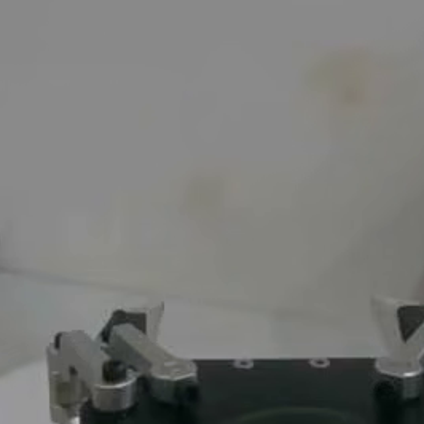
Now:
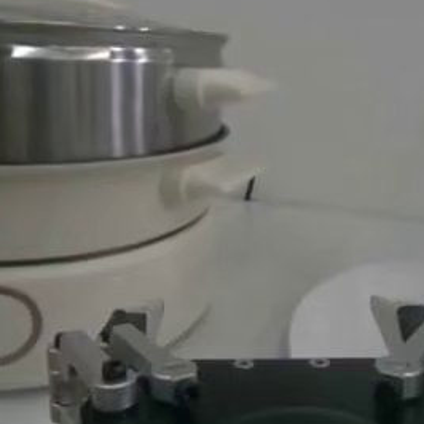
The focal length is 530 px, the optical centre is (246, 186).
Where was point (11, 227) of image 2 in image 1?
out of view
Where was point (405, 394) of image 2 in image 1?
on the gripper
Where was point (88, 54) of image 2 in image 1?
out of view
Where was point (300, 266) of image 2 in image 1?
[10, 351]
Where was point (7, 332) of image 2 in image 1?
out of view
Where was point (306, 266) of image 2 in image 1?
[18, 351]
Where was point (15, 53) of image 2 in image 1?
out of view
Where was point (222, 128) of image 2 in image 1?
out of view
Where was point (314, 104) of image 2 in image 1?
[66, 173]
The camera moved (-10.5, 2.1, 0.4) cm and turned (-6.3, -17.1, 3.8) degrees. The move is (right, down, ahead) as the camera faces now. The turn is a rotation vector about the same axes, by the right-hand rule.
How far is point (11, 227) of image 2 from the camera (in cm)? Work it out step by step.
In image 1: out of view, so can't triangulate
Estimated depth ≈ 27.8 cm
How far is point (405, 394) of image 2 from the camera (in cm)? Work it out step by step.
In image 1: it moves with the camera, so can't triangulate
Estimated depth ≈ 14.9 cm
